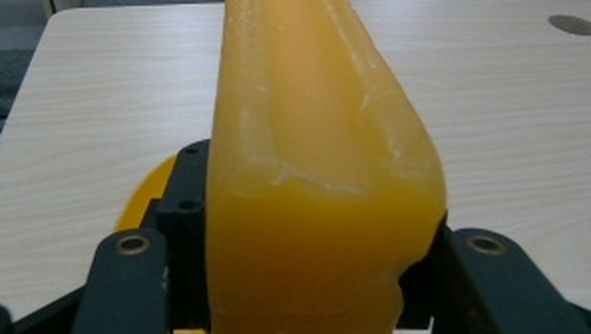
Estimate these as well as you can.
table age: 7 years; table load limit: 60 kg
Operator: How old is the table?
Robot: The table is 7 years old.
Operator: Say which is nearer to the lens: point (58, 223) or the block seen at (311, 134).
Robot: the block seen at (311, 134)
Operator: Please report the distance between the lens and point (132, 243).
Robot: 7.2 centimetres
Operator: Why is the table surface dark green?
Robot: It isn't; it's pale wood-grain.
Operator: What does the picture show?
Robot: A translucent yellow-orange object fills the middle of the view between black gripper parts, above a pale wood-grain table with something round and yellow behind.
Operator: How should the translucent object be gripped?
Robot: Close the gripper gently and evenly on its sides, since it may be soft or slippery.
